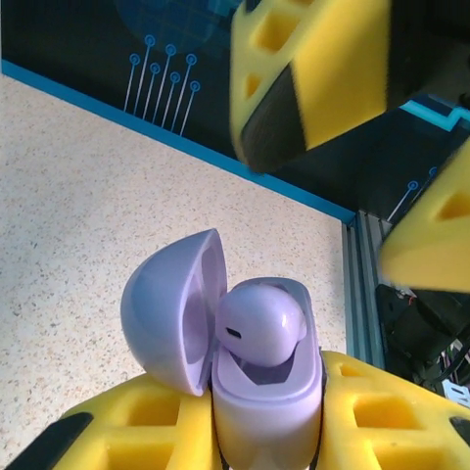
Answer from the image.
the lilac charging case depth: 0.06 m
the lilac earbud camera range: 0.07 m
